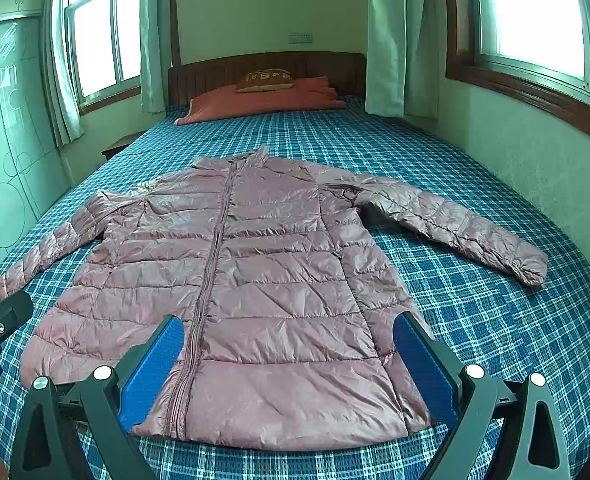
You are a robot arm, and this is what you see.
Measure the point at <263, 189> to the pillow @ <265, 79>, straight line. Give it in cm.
About 116.4 centimeters.

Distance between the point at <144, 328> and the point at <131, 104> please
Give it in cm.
About 211.8 centimeters.

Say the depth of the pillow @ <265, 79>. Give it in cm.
About 131.6 centimeters.

